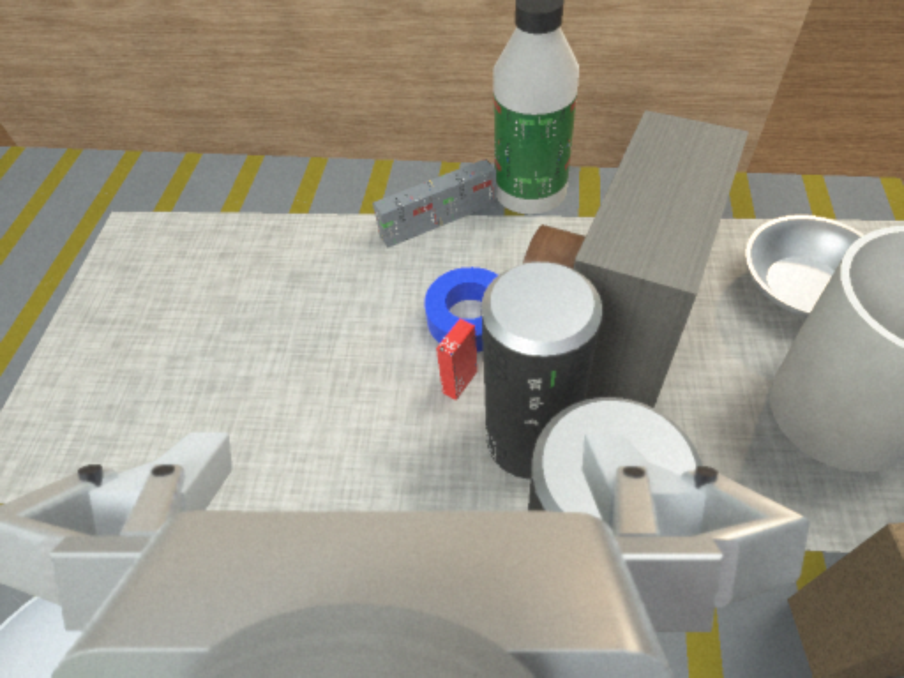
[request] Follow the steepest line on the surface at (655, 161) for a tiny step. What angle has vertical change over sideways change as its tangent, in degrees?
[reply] 0
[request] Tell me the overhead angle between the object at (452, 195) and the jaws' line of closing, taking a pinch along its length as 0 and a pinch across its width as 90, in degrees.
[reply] 27
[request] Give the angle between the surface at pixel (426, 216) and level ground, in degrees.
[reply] 90
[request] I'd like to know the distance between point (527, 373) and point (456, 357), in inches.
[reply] 4
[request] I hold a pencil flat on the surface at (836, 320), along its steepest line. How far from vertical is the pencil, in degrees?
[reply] 0
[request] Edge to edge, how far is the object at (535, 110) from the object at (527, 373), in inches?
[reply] 7
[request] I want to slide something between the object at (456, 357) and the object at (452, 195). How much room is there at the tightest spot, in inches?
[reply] 5
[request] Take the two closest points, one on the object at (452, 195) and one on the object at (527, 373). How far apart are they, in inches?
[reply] 6
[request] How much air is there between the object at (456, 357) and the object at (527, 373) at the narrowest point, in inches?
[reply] 1
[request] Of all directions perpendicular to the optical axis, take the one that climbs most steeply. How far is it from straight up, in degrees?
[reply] 54
